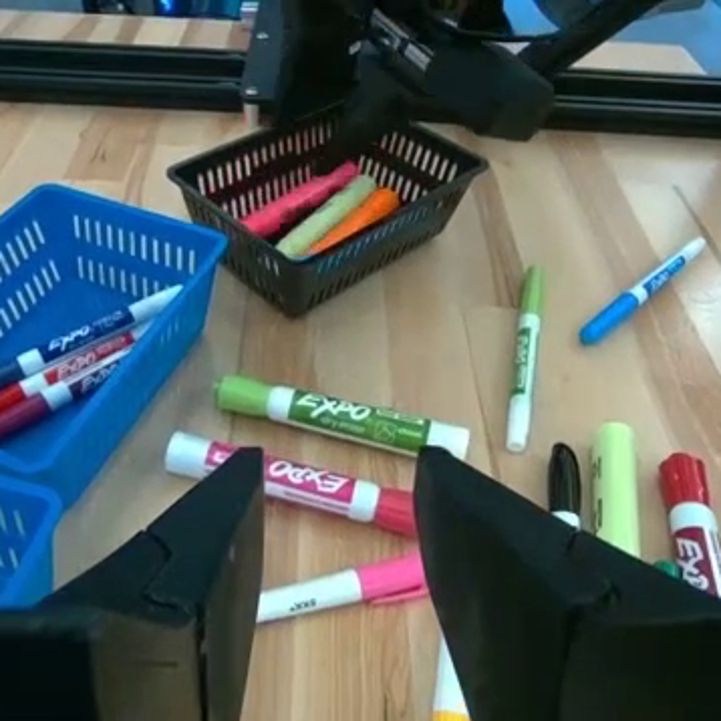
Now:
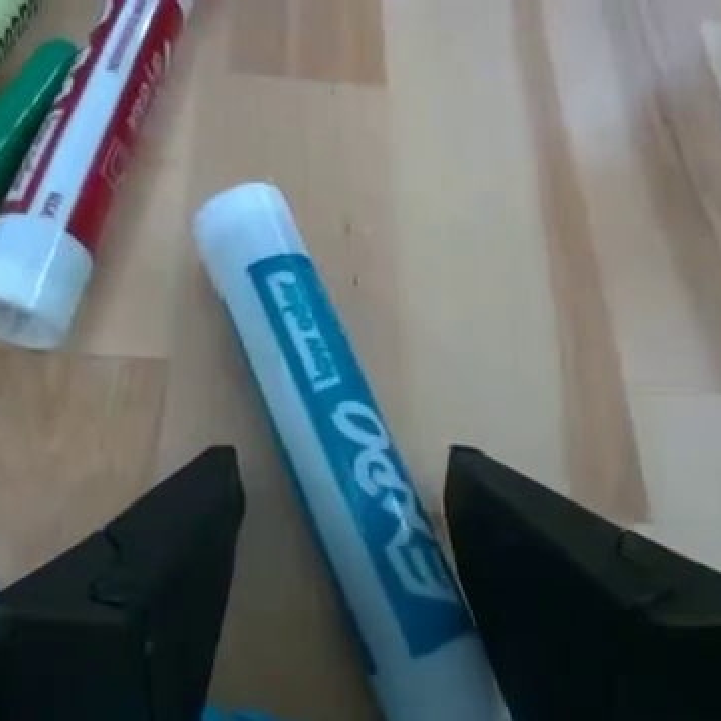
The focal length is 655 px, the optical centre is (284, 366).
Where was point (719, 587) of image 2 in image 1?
on the gripper
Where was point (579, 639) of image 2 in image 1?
on the gripper
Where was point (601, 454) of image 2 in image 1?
out of view
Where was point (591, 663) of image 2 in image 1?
on the gripper
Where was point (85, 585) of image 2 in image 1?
on the gripper
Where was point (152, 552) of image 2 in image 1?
on the gripper
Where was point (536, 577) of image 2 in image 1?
on the gripper
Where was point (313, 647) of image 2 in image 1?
out of view
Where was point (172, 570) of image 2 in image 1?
on the gripper
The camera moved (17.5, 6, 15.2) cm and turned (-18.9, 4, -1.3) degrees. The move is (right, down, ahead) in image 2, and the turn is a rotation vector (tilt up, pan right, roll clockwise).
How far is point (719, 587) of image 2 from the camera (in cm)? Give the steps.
In image 1: it moves with the camera, so can't triangulate
Depth ≈ 6.2 cm
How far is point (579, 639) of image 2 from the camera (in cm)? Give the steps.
In image 1: it moves with the camera, so can't triangulate
Depth ≈ 6.8 cm
